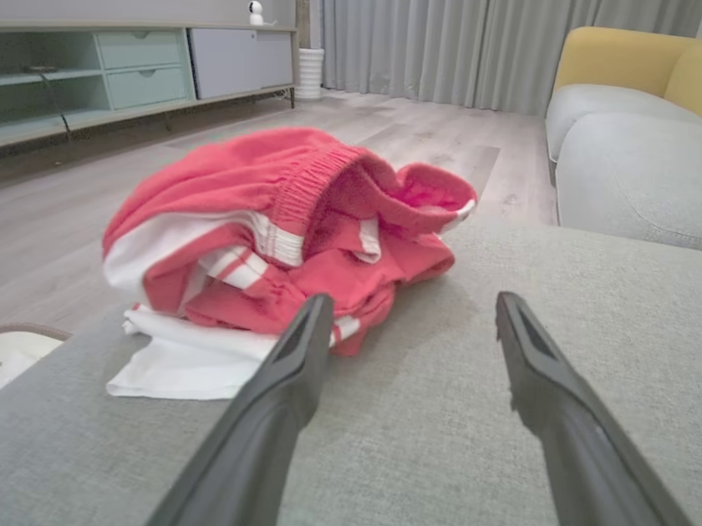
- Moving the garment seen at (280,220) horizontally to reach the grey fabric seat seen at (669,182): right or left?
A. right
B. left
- A
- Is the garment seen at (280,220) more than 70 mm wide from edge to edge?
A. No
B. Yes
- B
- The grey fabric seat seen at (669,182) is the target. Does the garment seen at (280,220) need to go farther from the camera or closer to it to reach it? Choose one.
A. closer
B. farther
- B
